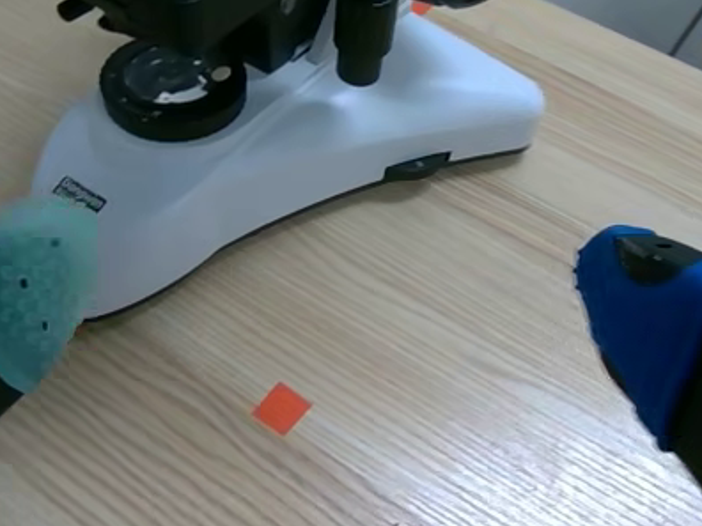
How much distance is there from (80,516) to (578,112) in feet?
1.230

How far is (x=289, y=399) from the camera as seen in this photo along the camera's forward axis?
0.318 metres

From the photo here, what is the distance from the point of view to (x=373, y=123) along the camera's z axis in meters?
0.355

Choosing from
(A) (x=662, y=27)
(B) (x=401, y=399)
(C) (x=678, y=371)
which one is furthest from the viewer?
(A) (x=662, y=27)

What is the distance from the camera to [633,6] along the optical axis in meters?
1.306

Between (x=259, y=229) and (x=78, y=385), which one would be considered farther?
(x=259, y=229)

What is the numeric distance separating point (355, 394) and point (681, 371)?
237mm

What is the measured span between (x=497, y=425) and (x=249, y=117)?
0.598 feet

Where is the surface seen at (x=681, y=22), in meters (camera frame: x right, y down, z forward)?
(0.656, -0.478, 1.314)

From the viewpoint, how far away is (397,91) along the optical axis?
36.6 centimetres

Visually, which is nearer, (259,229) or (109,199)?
(109,199)

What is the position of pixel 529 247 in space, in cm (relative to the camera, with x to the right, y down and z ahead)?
(10.0, -0.9, 38.5)

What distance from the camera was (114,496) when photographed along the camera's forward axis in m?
0.288

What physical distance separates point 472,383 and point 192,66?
196 millimetres

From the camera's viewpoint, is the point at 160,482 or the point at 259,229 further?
the point at 259,229

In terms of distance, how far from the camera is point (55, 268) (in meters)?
0.112

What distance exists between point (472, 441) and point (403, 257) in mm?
105

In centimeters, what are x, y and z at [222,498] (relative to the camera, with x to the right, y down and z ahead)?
(-5.2, 9.6, 29.0)

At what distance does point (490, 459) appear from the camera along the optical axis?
1.016 feet

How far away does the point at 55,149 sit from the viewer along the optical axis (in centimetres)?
31.6

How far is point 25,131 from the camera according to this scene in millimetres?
399

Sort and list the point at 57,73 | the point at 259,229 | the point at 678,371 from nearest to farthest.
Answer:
1. the point at 678,371
2. the point at 259,229
3. the point at 57,73

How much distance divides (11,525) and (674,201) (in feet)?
1.268
